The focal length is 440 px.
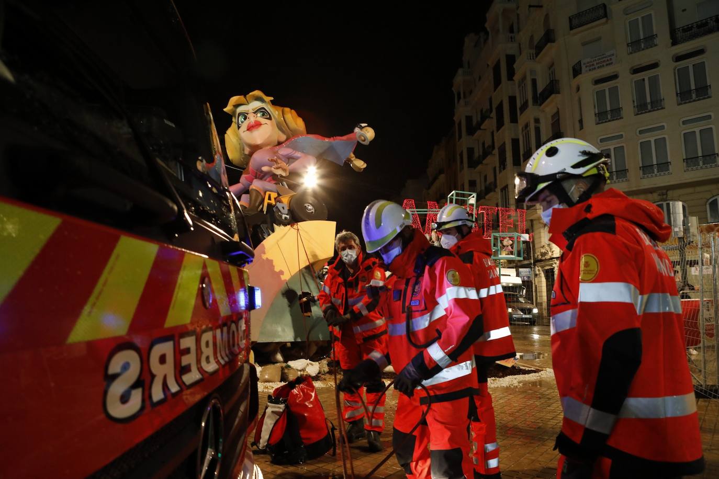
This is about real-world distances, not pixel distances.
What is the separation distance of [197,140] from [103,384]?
143 centimetres

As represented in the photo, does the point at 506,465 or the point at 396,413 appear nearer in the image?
the point at 396,413

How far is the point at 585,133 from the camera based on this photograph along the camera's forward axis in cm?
2348

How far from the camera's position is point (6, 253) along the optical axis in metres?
0.71

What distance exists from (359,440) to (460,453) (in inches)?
97.6

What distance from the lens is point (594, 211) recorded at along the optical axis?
1820 mm

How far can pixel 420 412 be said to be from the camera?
2797 mm

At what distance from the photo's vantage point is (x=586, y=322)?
1.67 metres

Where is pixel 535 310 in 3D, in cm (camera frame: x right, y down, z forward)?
(787, 318, 1989)

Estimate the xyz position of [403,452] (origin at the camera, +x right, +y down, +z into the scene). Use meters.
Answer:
(0.29, 1.41, 2.94)

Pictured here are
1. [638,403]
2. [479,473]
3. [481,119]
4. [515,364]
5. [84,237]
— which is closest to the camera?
[84,237]

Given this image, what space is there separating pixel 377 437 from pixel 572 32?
2725 cm

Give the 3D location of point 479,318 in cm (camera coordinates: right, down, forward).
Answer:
(72, 47, 266)

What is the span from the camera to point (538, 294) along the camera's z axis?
28.1 metres

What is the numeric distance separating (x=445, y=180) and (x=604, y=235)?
154 feet

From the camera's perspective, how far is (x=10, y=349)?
0.69 meters

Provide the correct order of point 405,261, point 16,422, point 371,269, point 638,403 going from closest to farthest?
point 16,422 → point 638,403 → point 405,261 → point 371,269

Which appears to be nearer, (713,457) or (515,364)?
(713,457)

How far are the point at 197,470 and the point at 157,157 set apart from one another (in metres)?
1.04

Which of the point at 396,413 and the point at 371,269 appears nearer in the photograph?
the point at 396,413

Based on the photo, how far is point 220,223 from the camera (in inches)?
81.1

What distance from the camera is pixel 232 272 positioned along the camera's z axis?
6.63ft

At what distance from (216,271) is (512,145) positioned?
31738 millimetres
